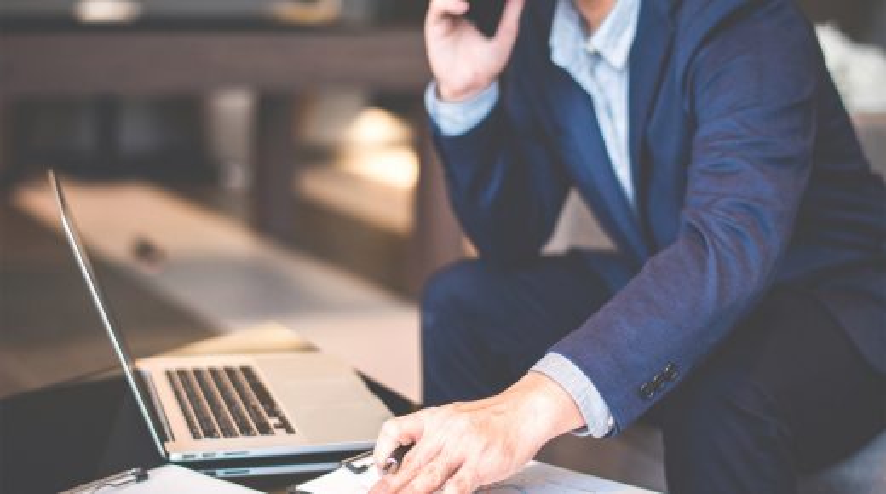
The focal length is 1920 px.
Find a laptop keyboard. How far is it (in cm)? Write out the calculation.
Position in the image: (227, 402)
Edges: (169, 382), (292, 426)
Size in pixels = sqrt((292 - 169)^2 + (426 - 382)^2) = 131 px
Actual size ≈ 12.5 cm
Depth = focal length * actual size / size in pixels = 1920 * 12.5 / 131 = 183.2 cm
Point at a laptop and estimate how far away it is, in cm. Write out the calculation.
Position in the image: (241, 399)
Edges: (63, 229), (370, 447)
Size in pixels = sqrt((370 - 63)^2 + (447 - 229)^2) = 377 px
Actual size ≈ 35.7 cm
Depth = focal length * actual size / size in pixels = 1920 * 35.7 / 377 = 181.8 cm
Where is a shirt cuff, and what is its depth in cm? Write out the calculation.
Position in the image: (578, 394)
Edges: (547, 355), (609, 431)
Size in pixels = sqrt((609 - 547)^2 + (431 - 355)^2) = 98 px
Actual size ≈ 8.1 cm
Depth = focal length * actual size / size in pixels = 1920 * 8.1 / 98 = 158.7 cm
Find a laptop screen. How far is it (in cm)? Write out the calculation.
Position in the image: (106, 314)
Edges: (51, 171), (164, 457)
Size in pixels = sqrt((164 - 51)^2 + (457 - 171)^2) = 308 px
Actual size ≈ 28.9 cm
Depth = focal length * actual size / size in pixels = 1920 * 28.9 / 308 = 180.2 cm
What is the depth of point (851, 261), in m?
1.867
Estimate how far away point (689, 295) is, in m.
1.611
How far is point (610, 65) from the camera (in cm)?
193.8
